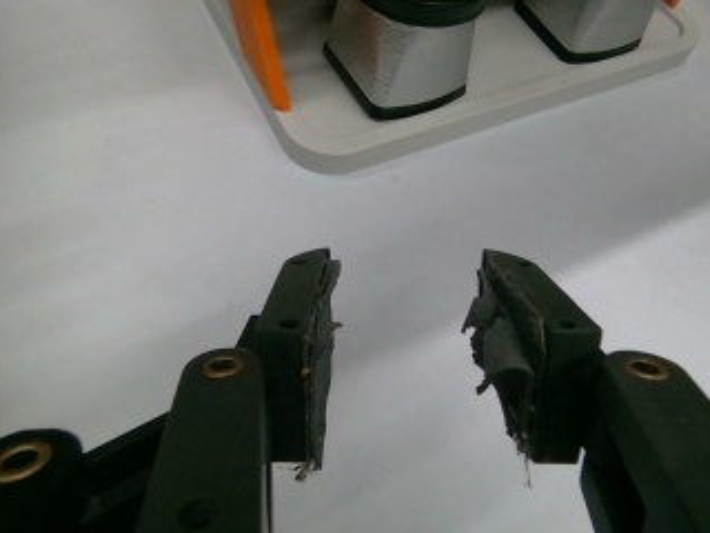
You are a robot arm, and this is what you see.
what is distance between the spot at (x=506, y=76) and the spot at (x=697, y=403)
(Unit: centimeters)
20.2 centimeters
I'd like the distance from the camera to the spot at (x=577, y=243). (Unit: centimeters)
19.6 centimeters
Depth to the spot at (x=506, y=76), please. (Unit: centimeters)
22.9 centimeters
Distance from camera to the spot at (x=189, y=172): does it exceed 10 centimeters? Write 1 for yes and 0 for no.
1
